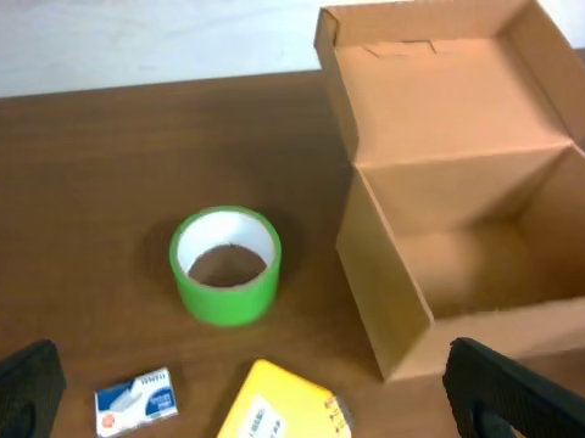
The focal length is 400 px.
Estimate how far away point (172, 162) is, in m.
0.455
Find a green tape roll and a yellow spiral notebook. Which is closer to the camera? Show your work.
Green tape roll: pixel (224, 225), depth ≈ 35.5 cm
Yellow spiral notebook: pixel (284, 408), depth ≈ 27.3 cm
Compare the depths: 27.3 < 35.5
Answer: yellow spiral notebook
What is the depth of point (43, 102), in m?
0.528
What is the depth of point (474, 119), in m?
0.332
